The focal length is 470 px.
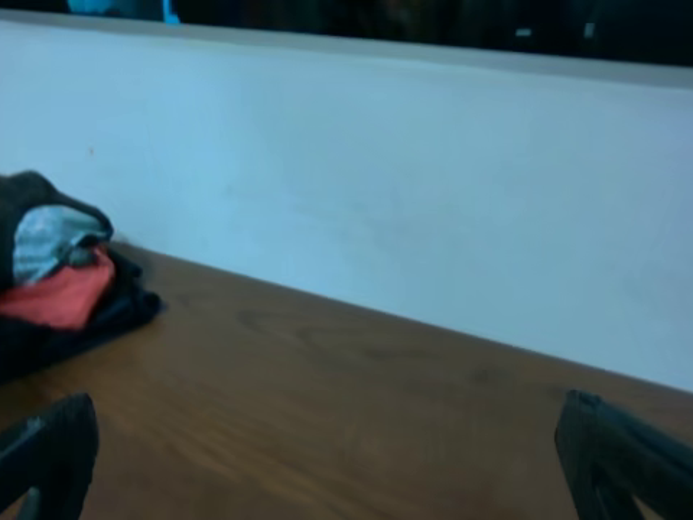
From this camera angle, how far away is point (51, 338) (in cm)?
54.5

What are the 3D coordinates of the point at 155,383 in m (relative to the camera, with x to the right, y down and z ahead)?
(-0.226, 0.145, 0.540)

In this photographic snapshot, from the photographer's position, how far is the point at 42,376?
53.0 cm

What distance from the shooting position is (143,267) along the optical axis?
0.776 m

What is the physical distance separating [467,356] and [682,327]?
25.9cm

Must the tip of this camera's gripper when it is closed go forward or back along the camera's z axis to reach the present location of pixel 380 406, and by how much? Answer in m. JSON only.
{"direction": "forward", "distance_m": 0.453}

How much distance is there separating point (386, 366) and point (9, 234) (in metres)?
0.484

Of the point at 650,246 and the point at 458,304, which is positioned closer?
the point at 650,246

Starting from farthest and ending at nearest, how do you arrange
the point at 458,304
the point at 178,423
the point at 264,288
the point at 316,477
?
the point at 264,288 → the point at 458,304 → the point at 178,423 → the point at 316,477

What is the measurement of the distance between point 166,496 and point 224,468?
0.186 ft

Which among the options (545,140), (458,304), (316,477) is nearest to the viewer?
(316,477)

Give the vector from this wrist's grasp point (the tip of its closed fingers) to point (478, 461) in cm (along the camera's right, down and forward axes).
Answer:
(14.1, 17.4, 39.5)

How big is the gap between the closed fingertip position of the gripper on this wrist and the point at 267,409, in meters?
0.458

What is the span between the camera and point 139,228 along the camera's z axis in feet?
2.690

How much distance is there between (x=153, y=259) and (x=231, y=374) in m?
0.343

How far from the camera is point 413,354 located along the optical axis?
642 mm

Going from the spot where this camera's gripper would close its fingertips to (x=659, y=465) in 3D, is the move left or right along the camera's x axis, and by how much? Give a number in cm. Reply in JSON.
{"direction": "right", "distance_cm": 5.0}

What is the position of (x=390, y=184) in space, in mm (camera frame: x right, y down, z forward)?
(59, -103, 641)

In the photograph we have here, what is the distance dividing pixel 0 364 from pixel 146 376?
0.158m

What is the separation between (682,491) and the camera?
0.216ft

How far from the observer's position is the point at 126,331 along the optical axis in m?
0.617

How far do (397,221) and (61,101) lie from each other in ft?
1.989

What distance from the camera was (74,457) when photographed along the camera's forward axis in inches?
3.35

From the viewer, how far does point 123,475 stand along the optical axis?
1.407ft

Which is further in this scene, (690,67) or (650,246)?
(650,246)

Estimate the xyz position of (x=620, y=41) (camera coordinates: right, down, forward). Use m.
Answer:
(0.303, -0.243, 0.530)
